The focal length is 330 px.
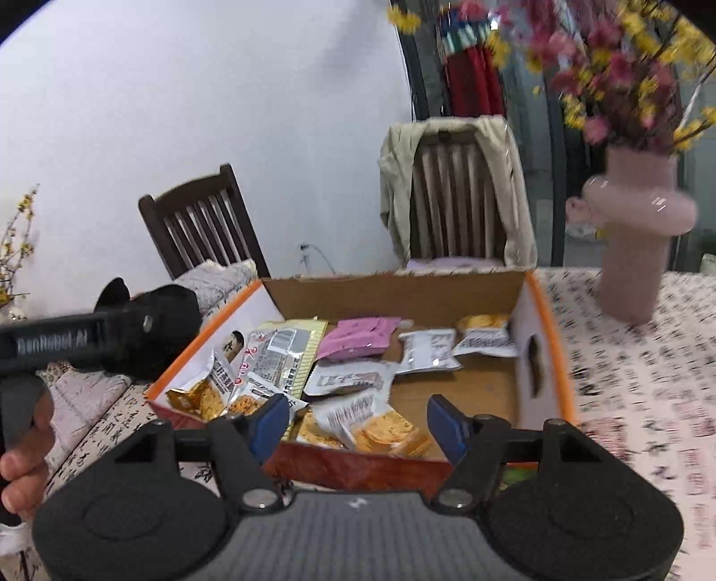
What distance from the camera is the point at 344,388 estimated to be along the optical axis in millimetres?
295

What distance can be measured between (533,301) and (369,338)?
16.0 centimetres

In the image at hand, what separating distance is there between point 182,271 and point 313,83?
1.240 m

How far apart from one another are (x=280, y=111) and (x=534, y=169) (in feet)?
4.686

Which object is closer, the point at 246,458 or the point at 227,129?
the point at 246,458

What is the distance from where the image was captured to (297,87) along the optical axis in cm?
139.2

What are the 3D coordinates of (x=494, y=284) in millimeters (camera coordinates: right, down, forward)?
(141, -40, 328)

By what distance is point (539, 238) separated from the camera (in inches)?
69.23

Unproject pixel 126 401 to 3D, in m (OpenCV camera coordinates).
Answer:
(-0.314, 0.107, 0.360)

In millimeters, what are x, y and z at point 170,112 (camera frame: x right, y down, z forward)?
(-593, -659, 765)

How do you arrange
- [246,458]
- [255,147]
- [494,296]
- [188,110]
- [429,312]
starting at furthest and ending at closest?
[255,147] > [188,110] > [429,312] > [494,296] > [246,458]

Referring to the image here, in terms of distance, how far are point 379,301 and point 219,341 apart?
0.185 metres

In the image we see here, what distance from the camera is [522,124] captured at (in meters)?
1.491

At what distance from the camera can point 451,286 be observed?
0.343 m

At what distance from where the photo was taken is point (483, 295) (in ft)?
1.105

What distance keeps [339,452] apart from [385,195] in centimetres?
117.6

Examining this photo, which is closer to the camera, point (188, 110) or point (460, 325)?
point (460, 325)

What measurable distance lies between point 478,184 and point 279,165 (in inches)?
34.75

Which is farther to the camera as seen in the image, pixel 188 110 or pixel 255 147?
pixel 255 147

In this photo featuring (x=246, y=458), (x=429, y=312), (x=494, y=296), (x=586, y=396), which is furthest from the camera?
(x=429, y=312)

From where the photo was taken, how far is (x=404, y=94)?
140.2cm

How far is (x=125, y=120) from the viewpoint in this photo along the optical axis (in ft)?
2.027

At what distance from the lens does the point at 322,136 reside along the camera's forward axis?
1546 mm
